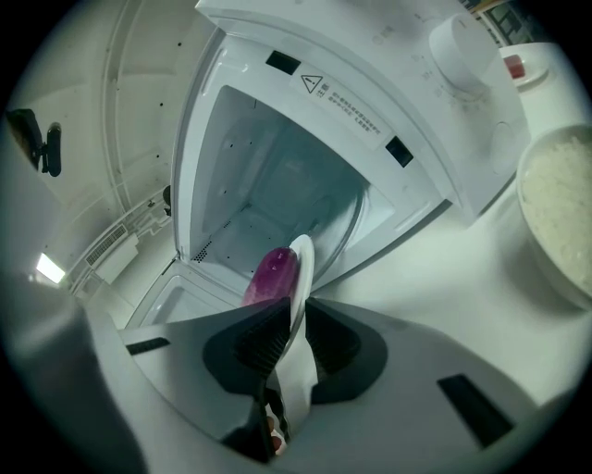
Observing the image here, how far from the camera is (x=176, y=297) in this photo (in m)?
0.185

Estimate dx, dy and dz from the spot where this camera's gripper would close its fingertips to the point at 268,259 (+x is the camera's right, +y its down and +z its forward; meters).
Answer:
(-0.023, -0.021, 0.039)

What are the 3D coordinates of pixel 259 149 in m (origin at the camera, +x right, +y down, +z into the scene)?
(-0.083, -0.178, 0.277)

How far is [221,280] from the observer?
0.242 metres

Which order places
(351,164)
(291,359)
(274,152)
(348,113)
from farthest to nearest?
1. (274,152)
2. (291,359)
3. (351,164)
4. (348,113)

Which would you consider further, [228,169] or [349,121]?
[228,169]

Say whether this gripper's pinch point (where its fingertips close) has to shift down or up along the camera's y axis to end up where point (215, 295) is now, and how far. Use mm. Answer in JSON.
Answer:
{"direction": "down", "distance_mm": 69}

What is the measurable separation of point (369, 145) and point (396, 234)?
0.287 feet

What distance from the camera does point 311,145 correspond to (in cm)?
30.2

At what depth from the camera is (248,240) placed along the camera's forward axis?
0.362 metres

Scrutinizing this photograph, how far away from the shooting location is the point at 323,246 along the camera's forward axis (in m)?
0.184

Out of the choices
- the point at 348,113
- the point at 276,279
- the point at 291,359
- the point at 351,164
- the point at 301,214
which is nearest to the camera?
the point at 348,113

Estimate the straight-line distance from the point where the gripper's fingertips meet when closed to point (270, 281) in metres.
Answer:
0.032

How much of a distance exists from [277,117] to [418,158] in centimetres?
24.1

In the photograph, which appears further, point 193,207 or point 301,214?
point 301,214

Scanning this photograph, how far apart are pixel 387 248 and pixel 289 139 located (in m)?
0.308

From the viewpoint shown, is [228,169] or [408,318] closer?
[408,318]

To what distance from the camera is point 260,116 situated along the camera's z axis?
0.534 feet

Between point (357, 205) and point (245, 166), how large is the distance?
0.255 metres

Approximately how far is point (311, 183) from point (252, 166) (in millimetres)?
158

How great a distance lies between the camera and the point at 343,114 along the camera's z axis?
0.074m

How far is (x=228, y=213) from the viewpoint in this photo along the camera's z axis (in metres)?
0.324

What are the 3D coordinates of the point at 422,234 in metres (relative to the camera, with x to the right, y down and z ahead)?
(0.131, 0.005, 0.116)

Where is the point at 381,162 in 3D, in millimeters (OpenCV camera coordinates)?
(62, -50, 87)

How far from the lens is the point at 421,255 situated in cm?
10.7

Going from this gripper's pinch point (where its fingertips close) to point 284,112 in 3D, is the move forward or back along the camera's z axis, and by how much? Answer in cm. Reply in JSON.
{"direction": "back", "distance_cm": 2.6}

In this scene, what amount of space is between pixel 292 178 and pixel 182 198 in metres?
0.274
